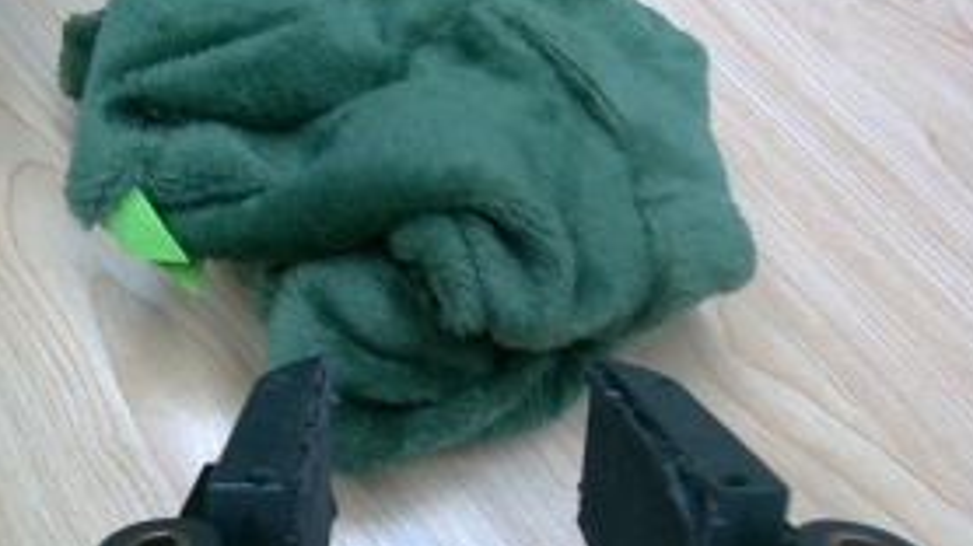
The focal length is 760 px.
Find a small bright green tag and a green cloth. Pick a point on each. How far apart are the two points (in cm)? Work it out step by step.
Small bright green tag: at (134, 222), depth ≈ 14.5 cm
Green cloth: at (404, 124), depth ≈ 13.5 cm
Offset in the image plane ≈ 5.4 cm
Depth offset = 14.5 - 13.5 = 1.0 cm
Distance = √(offset in the image plane² + depth offset²) = √(5.4² + 1.0²) = 5.5 cm
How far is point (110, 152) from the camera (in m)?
0.14
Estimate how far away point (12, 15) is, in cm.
22.2
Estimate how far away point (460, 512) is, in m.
0.16
